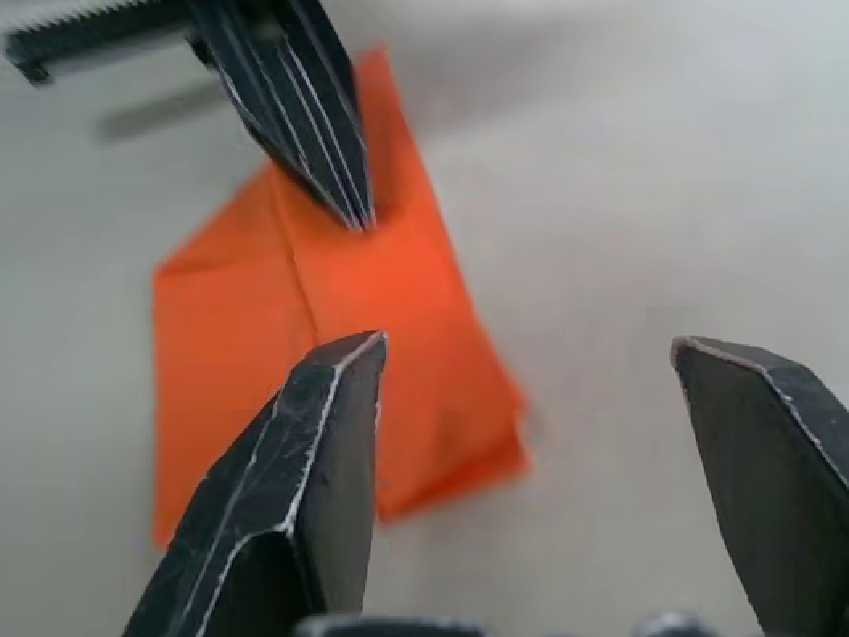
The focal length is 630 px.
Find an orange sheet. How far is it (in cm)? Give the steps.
Pixel: (272, 282)
Edge pixels: (158, 376), (454, 259)
Size in the image = sqrt((454 - 158)^2 + (376 - 259)^2) = 318 px
Physical size: about 7.2 cm
Depth = focal length * physical size / size in the image = 630 * 7.2 / 318 = 14.3 cm
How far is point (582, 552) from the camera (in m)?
0.117
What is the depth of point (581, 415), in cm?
13.2
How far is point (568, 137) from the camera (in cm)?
17.4
